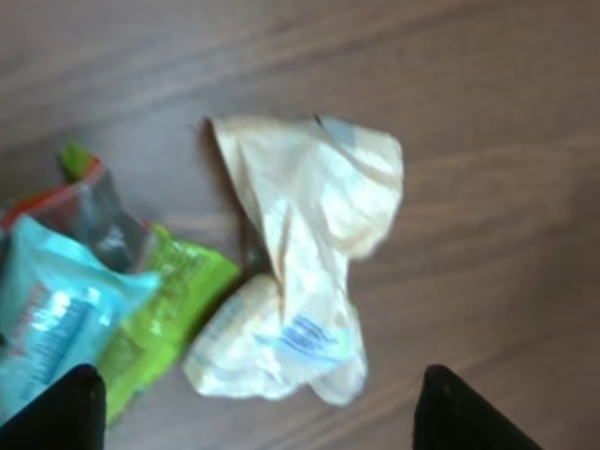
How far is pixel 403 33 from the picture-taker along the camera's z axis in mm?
424

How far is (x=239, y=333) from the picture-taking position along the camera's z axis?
0.348 metres

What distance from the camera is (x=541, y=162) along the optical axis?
480 mm

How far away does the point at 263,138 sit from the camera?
34.5cm

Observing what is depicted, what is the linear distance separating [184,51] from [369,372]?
0.894 feet

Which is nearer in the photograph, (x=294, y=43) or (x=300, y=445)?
(x=294, y=43)

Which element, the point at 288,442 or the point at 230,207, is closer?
the point at 230,207

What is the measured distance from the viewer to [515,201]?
0.473 metres

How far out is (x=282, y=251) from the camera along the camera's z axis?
1.118 ft

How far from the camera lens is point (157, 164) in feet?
1.195

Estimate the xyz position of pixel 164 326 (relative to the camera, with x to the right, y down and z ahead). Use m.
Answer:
(-0.086, 0.064, 0.346)

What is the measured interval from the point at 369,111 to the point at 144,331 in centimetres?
22.6

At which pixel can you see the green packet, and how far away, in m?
[166,300], 0.341 m

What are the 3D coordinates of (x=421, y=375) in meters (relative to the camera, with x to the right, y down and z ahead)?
(0.095, 0.118, 0.452)

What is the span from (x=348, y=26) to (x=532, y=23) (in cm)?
16.9

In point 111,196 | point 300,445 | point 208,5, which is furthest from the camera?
point 300,445

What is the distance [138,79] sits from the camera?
35.5cm

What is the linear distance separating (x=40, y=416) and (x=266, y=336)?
28.5 centimetres
